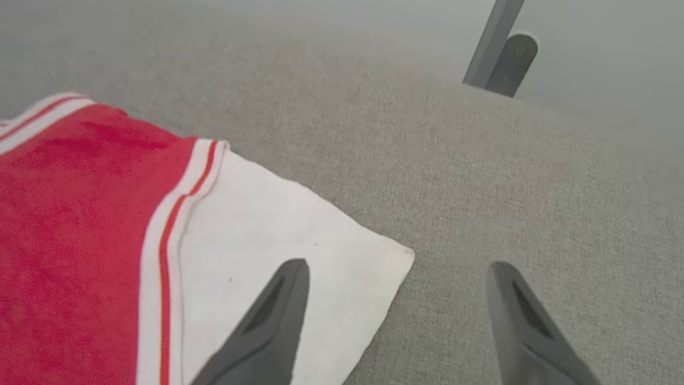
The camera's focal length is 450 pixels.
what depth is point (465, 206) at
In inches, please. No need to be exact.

about 11 inches

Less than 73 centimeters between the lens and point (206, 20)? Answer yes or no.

yes

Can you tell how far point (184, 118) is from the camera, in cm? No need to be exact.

about 28 centimeters

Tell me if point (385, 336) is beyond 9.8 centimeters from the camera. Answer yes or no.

yes

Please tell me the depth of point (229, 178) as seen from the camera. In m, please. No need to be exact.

about 0.24 meters

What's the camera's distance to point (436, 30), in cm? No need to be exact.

about 52 centimeters

